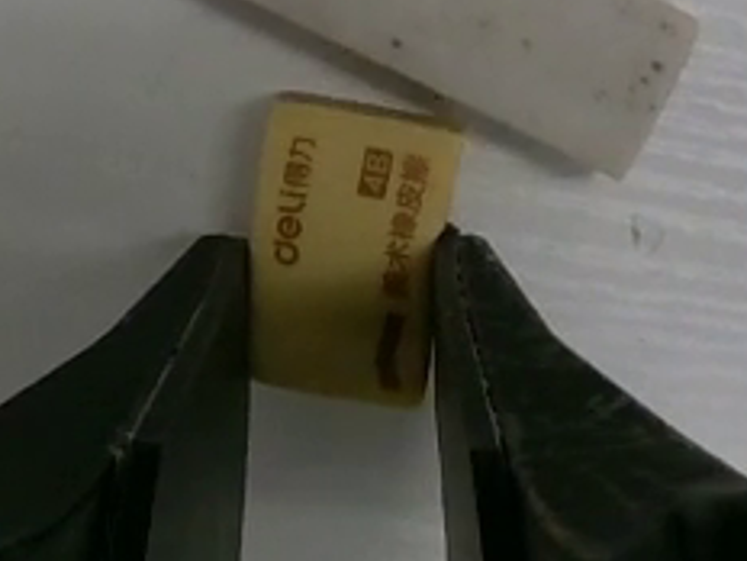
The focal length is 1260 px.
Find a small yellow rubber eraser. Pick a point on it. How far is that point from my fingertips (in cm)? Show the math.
Where the fingertips would meet: pixel (342, 259), depth ~ 14.9 cm
Small yellow rubber eraser: pixel (349, 233), depth ~ 14.1 cm
Ahead = object depth - fingertip depth = 14.1 - 14.9 = -0.8 cm
Right of the fingertips ~ 0.1 cm
Down from the fingertips ~ -0.4 cm
Total distance = sqrt(ahead**2 + right**2 + down**2) = sqrt((-0.8)**2 + 0.1**2 + (-0.4)**2) = 0.9 cm
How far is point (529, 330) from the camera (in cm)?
10.9
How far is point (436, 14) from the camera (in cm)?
14.1
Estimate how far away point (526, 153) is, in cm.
15.3
